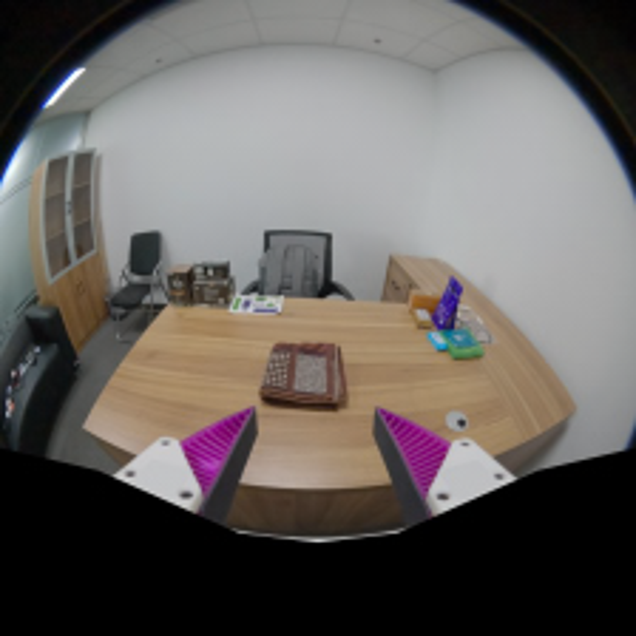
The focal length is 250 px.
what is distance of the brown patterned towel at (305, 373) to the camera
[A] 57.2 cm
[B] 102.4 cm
A
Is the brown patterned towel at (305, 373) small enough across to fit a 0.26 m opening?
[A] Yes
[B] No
A
